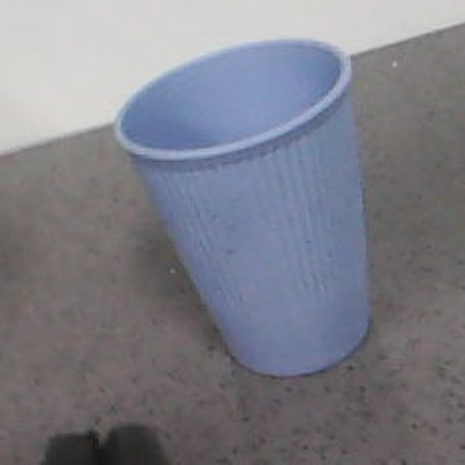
Operator: Estimate the pale blue ribbed cup's real width, not how big it looks in the image. (in inches) Answer in a sentence.
Robot: The width of the pale blue ribbed cup is 2.7 in.
Operator: Determine the length of the pale blue ribbed cup. (in inches) Answer in a sentence.
Robot: The length of the pale blue ribbed cup is about 4.7 in.
Operator: How far away does the pale blue ribbed cup sit from the point where this was shot in inches? Answer in a sentence.
Robot: From where the picture was taken, the pale blue ribbed cup is about 11.6 in away.
